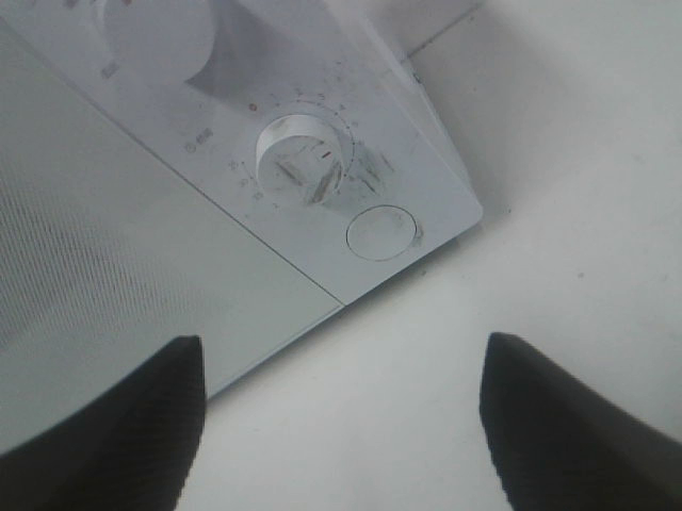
which nearer pixel 188,264 vs pixel 499,108	Pixel 188,264
deeper object, pixel 240,71 vs the button at 383,231	The button at 383,231
camera range to pixel 288,101	217 mm
point-to-point distance pixel 460,225–the button at 383,231	40 mm
closer: pixel 602,391 or pixel 333,492	Pixel 602,391
line length pixel 602,391 to pixel 499,108	199 mm
distance camera to pixel 460,225	270 mm
